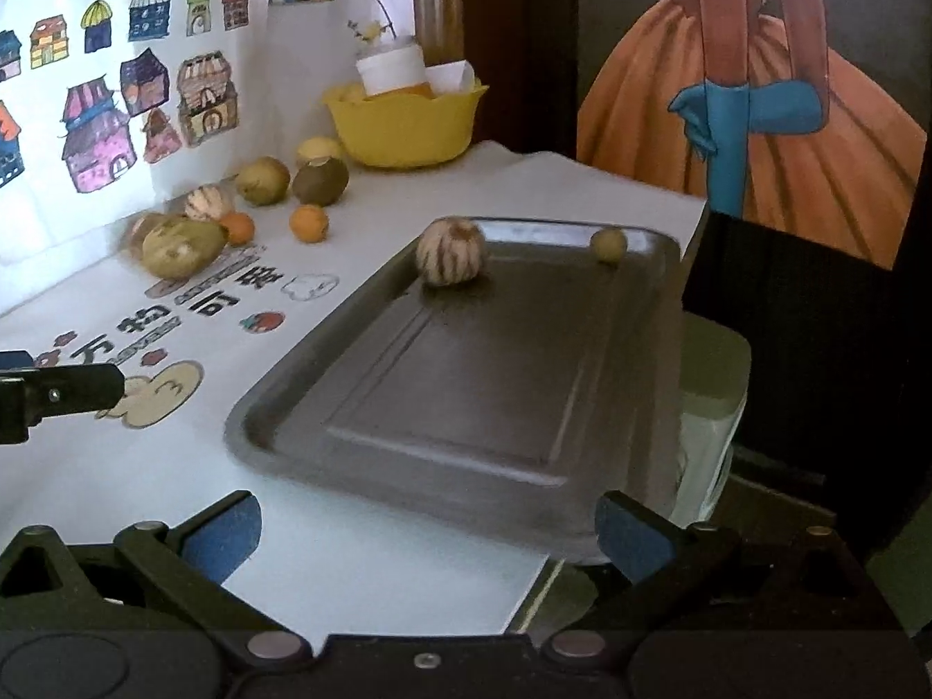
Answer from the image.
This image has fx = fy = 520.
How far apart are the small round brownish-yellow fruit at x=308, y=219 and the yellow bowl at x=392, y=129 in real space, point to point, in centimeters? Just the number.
19.7
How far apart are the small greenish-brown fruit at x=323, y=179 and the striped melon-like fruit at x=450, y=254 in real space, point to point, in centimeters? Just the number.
23.0
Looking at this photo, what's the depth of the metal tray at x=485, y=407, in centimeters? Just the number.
25.5
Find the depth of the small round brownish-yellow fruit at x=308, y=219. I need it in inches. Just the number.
16.9
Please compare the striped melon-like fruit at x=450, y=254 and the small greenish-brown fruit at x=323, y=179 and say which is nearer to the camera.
striped melon-like fruit
